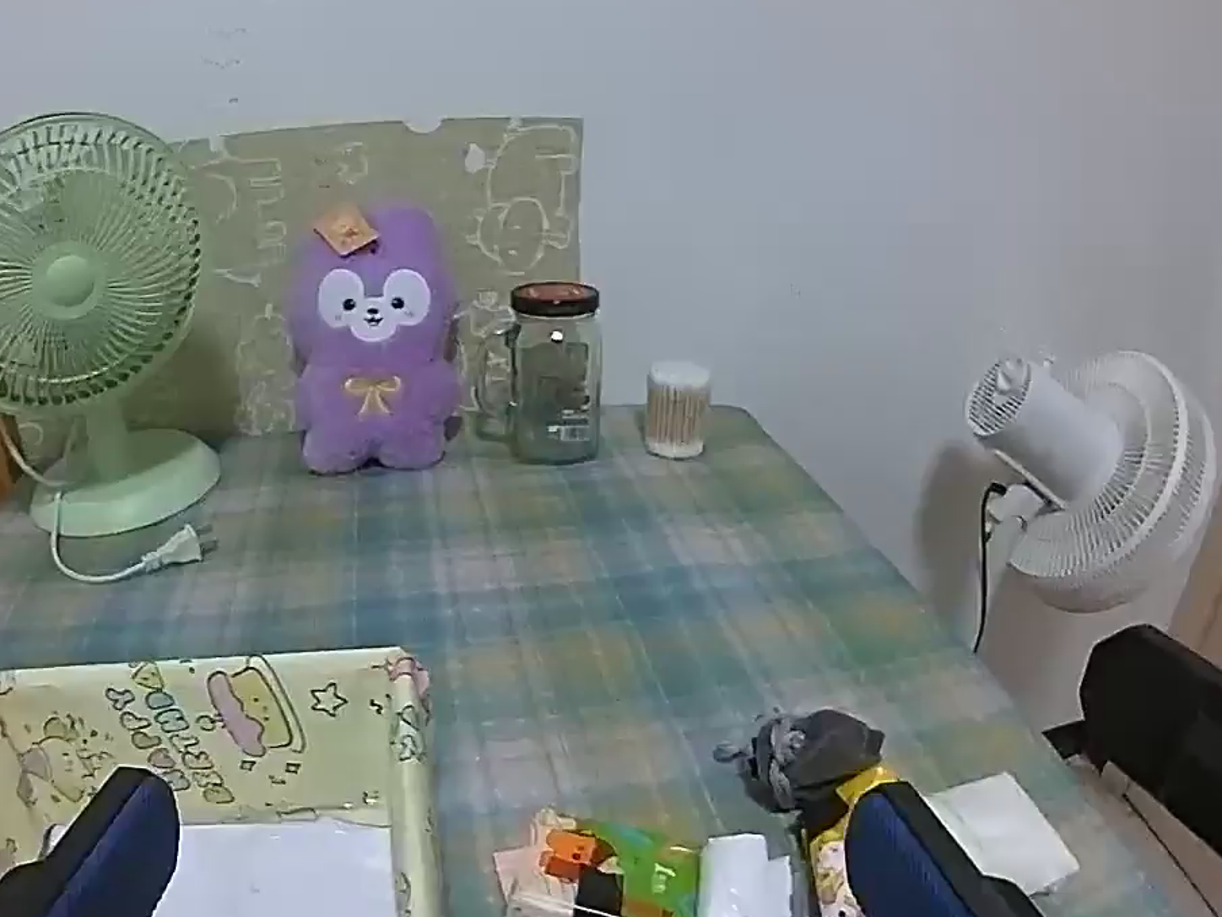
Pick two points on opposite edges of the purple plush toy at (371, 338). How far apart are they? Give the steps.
Real size ≈ 12.9 cm
Edges: (293, 343), (447, 334)
Apparent size = √((447 - 293)² + (343 - 334)²) = 154 px
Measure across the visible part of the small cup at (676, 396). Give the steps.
Real size ≈ 8.3 cm
Edges: (670, 458), (681, 361)
Apparent size = √((681 - 670)² + (458 - 361)²) = 98 px
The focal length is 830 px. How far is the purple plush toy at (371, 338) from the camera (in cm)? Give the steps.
Distance from the camera = focal length · real size / apparent size = 830 · 12.9 / 154 = 69.5 cm
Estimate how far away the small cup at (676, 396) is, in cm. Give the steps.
Distance from the camera = focal length · real size / apparent size = 830 · 8.3 / 98 = 70.3 cm
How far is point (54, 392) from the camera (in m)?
0.52
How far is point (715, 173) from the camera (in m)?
0.70
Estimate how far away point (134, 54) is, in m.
0.57
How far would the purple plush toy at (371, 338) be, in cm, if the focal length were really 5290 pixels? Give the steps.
Distance from the camera = focal length · real size / apparent size = 5290 · 12.9 / 154 = 443.1 cm
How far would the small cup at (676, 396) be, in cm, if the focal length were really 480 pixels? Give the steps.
Distance from the camera = focal length · real size / apparent size = 480 · 8.3 / 98 = 40.7 cm
